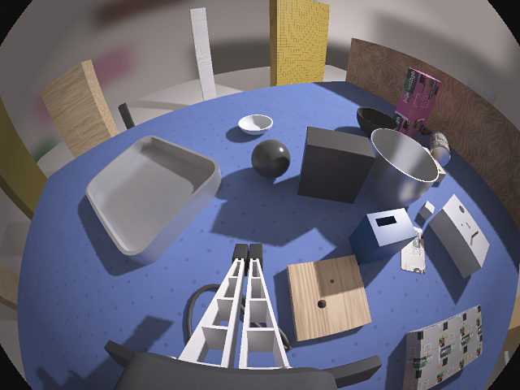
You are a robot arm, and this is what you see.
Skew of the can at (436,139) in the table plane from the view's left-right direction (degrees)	47
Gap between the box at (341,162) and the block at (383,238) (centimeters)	5.9
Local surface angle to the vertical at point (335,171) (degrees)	0
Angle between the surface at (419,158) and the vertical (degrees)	4
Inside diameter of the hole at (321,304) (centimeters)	1.1
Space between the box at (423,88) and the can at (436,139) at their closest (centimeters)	4.8
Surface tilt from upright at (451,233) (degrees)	0
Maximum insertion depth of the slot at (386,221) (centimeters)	1.6
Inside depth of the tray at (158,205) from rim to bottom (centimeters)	3.1
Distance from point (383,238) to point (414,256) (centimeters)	12.3
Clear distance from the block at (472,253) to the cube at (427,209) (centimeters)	0.6
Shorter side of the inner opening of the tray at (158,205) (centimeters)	19.9
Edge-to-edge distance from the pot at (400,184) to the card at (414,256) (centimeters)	2.8
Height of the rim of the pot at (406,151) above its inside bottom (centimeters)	8.3
